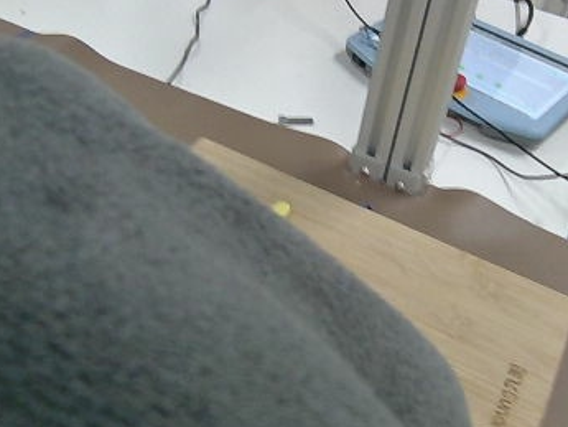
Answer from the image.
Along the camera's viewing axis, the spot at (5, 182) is 9.6 centimeters out.
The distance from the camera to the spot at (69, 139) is 10.4 centimeters.
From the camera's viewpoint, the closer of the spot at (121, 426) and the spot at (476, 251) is the spot at (121, 426).
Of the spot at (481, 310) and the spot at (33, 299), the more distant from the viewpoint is the spot at (481, 310).
